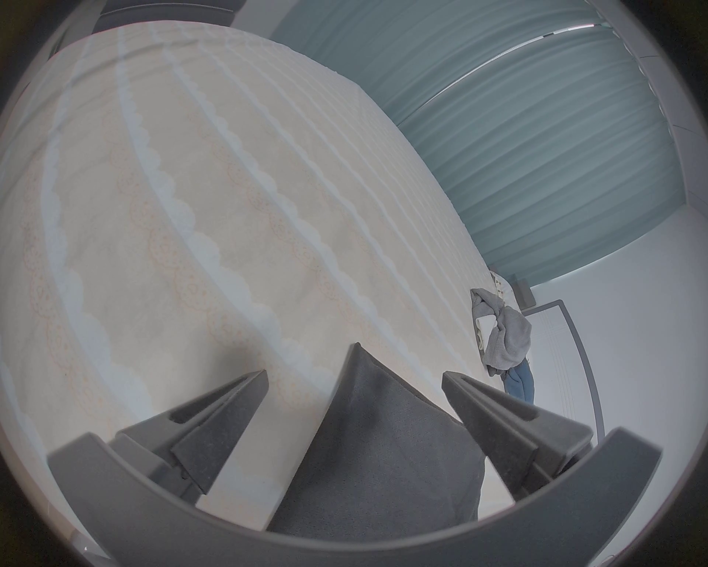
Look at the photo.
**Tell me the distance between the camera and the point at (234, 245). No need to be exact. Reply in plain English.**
About 4 inches.

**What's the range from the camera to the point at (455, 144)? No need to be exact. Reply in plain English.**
41 inches from the camera.

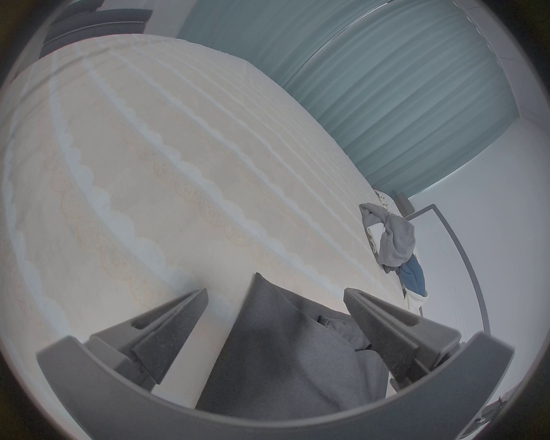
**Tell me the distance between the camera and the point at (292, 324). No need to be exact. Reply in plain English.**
About 4 inches.

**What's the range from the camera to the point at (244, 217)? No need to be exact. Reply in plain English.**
6 inches from the camera.

